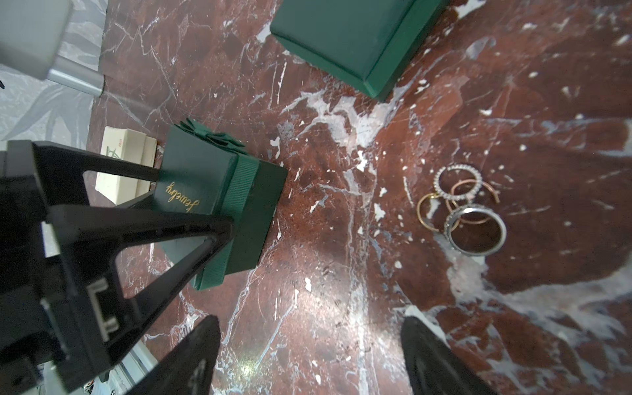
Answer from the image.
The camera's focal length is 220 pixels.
Input: Determine the vertical component, in the gripper camera image, of the lift-off lid box at pixel (247, 219)'s offset from the gripper's pointing line. Report lengths in millimetres.
Output: Up by 7 mm.
Input: how much do i slide the jaws over and up or down so they're lined up on the small cream box at pixel (132, 144)
a) right by 223 mm; down by 21 mm b) left by 223 mm; up by 21 mm c) left by 223 mm; down by 21 mm d) right by 223 mm; up by 21 mm
Output: b)
Input: Ignoring left-right and up-down, how far ahead of the fingers along the gripper's pointing direction is the small cream box at pixel (132, 144)?
a) 305 mm b) 212 mm c) 148 mm
Output: b)
Input: Must the end effector translate rightward to align with the lift-off lid box at pixel (247, 219)?
a) Yes b) No
Output: b)
